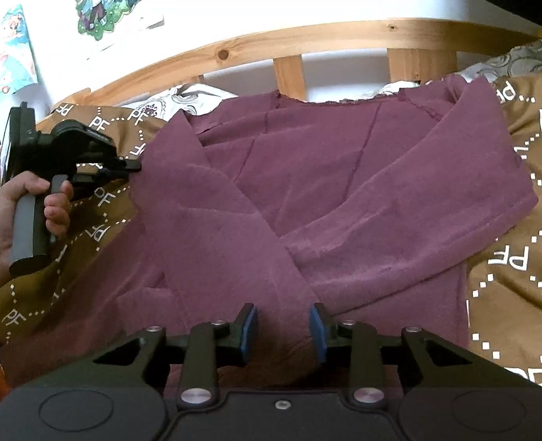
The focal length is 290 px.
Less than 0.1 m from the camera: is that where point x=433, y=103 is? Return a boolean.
false
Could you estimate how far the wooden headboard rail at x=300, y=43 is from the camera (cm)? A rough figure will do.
about 42 cm
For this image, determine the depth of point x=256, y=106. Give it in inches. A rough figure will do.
about 17 in
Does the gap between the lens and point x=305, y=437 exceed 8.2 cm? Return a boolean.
false
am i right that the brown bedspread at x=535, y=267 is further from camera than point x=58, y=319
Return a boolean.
false
